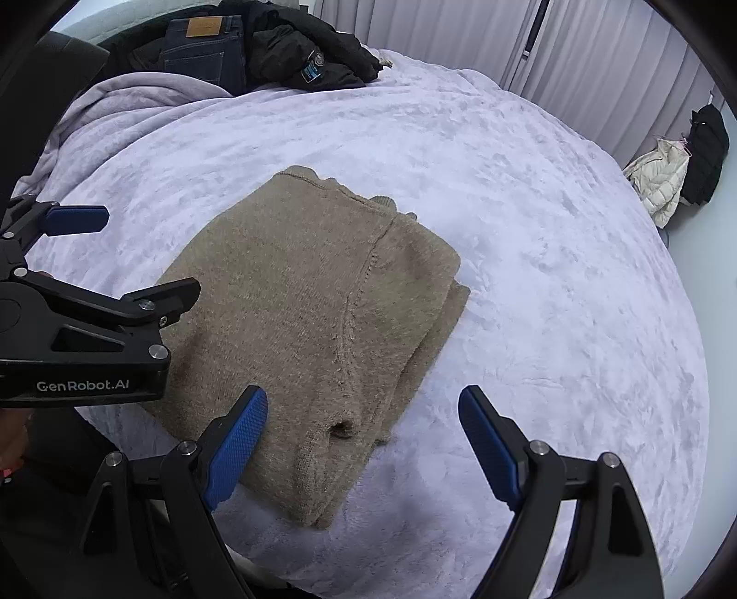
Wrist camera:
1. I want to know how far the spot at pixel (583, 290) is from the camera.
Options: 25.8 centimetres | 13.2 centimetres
25.8 centimetres
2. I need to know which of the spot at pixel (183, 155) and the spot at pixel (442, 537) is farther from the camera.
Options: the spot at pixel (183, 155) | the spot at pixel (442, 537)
the spot at pixel (183, 155)
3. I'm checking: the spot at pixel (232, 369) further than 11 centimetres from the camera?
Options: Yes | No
Yes
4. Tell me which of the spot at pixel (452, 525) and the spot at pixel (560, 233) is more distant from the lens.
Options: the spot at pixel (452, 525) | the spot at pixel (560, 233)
the spot at pixel (560, 233)
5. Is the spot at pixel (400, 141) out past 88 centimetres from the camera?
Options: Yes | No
No
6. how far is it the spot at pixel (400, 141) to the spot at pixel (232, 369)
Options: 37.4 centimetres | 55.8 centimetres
37.4 centimetres
